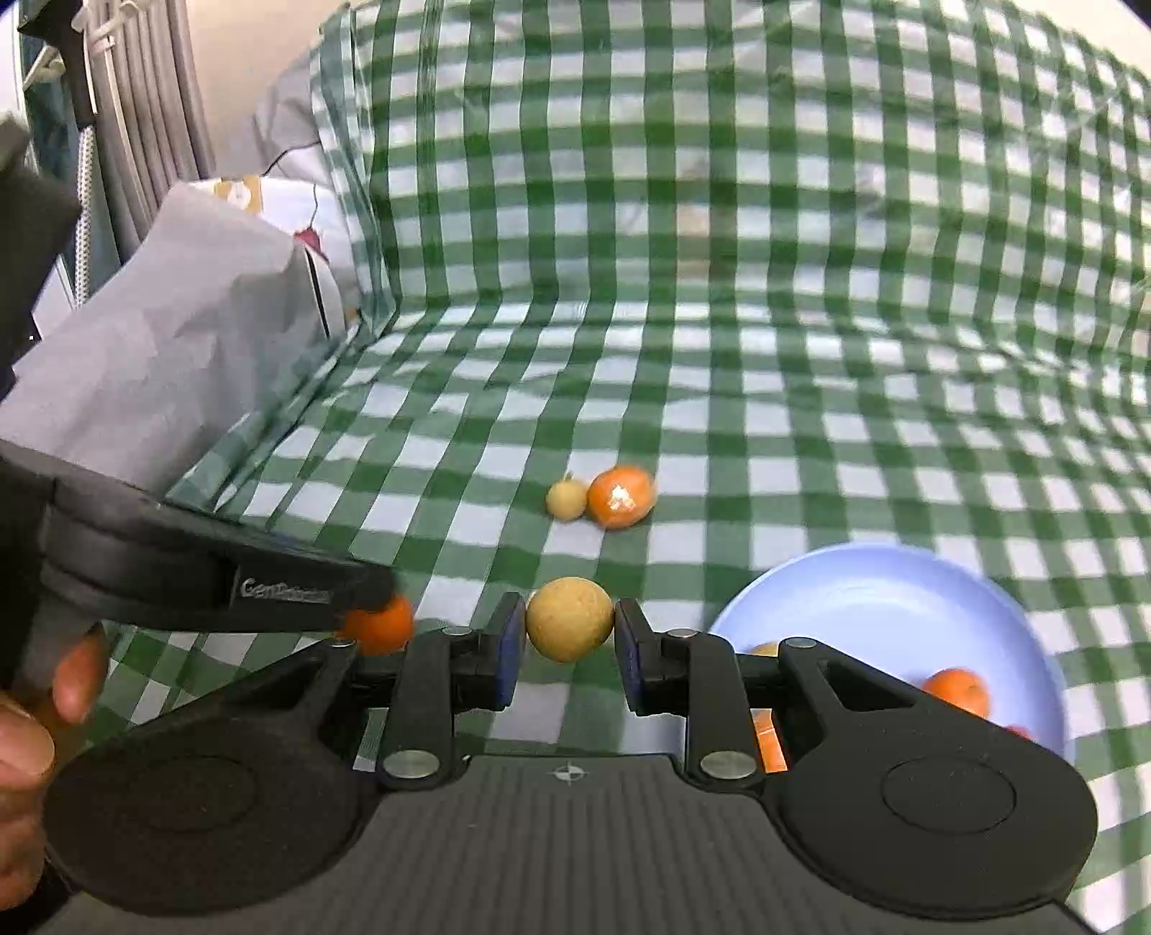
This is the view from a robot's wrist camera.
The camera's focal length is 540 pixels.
which direction does the small tan round fruit at <569, 611> need to be dragged to reach the glossy green-and-white checked cloth at <821, 264>, right or left? Answer: right
To bring the orange at <957, 686> to the small tan round fruit at <569, 611>, should the robot move it toward the left or the right side of the image? Answer: left
Which is true of the small tan round fruit at <569, 611> compared with the glossy green-and-white checked cloth at <821, 264>: it is farther from the camera, or it is closer to the camera? Answer: closer
